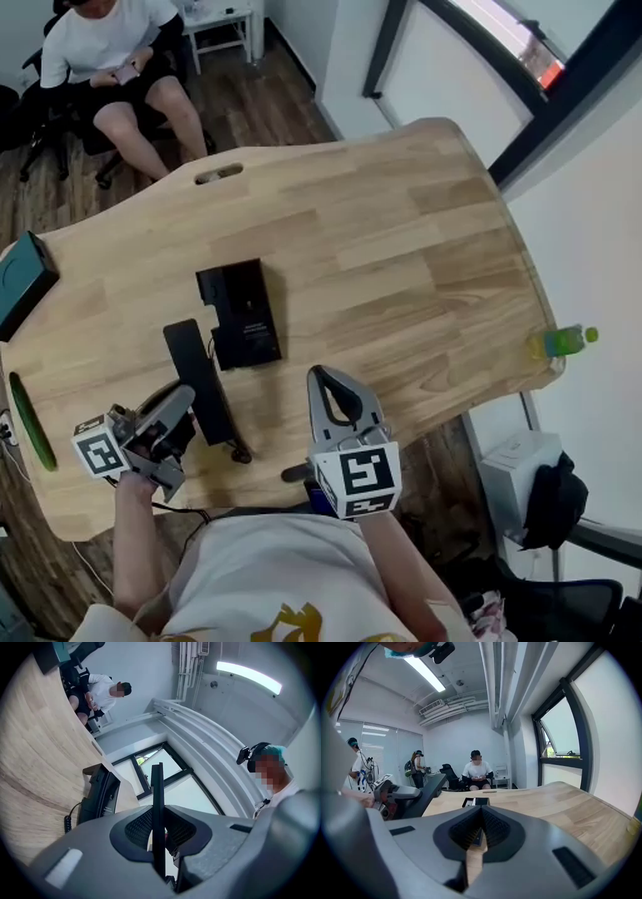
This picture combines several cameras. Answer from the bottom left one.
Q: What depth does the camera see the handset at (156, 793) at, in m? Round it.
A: 0.11 m
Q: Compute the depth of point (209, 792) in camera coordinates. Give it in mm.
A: 1133 mm
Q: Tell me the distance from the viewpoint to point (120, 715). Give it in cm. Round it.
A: 162 cm
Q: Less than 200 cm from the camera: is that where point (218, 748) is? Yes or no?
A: yes
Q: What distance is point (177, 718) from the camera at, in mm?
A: 1327 mm
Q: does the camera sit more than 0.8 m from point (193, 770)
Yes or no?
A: yes
